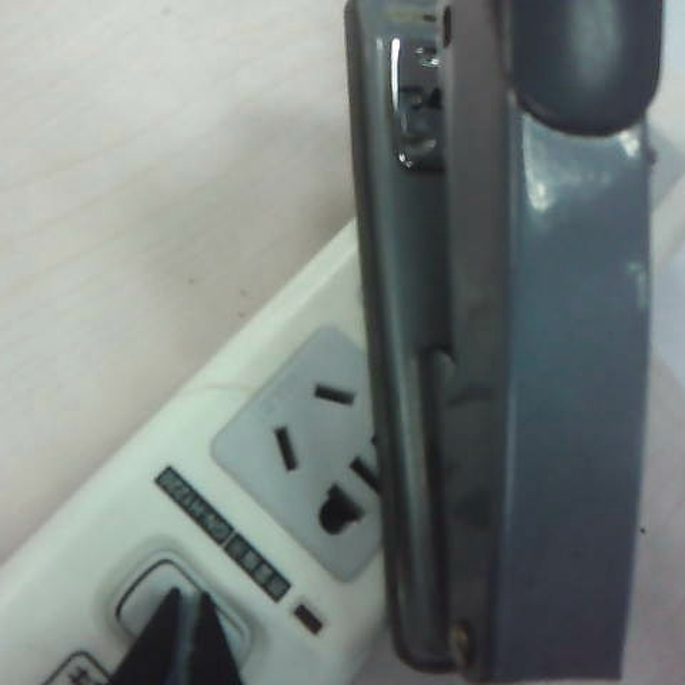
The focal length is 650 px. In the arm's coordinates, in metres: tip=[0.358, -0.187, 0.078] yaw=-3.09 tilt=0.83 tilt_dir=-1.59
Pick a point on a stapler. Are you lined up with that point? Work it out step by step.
Stapler: at (513, 328)
Spot straight below the gripper: (189, 599)
Gap right in the picture ≈ 0.041 m
Gap up in the picture ≈ 0.035 m
Picture right, in the arm's axes = (cos(yaw), sin(yaw)) = (cos(-3.09), sin(-3.09)) = (-0.999, -0.052)
Picture up, in the arm's axes = (-sin(yaw), cos(yaw)) = (0.052, -0.999)
Move = gap right × picture right + gap up × picture up = 0.041 × (-0.999, -0.052) + 0.035 × (0.052, -0.999) = (-0.039, -0.037) m
Target = tip + move = (0.358, -0.187) + (-0.039, -0.037) = (0.319, -0.224) m
Distance to move = √((-0.039)² + (-0.037)²) = 0.054 m
Lined up (within 0.02 m)? 0.054 ≥ 0.02, so no
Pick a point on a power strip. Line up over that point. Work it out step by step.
Power strip: at (140, 528)
Spot straight below the gripper: (189, 599)
Gap right in the picture ≈ -0.008 m
Gap up in the picture ≈ 0.010 m
Picture right, in the arm's axes = (cos(yaw), sin(yaw)) = (cos(-3.09), sin(-3.09)) = (-0.999, -0.052)
Picture up, in the arm's axes = (-sin(yaw), cos(yaw)) = (0.052, -0.999)
Move = gap right × picture right + gap up × picture up = -0.008 × (-0.999, -0.052) + 0.010 × (0.052, -0.999) = (0.009, -0.010) m
Target = tip + move = (0.358, -0.187) + (0.009, -0.010) = (0.367, -0.197) m
Distance to move = √(0.009² + (-0.010)²) = 0.013 m
Already lined up (within 0.02 m)? 0.013 < 0.02, so yes
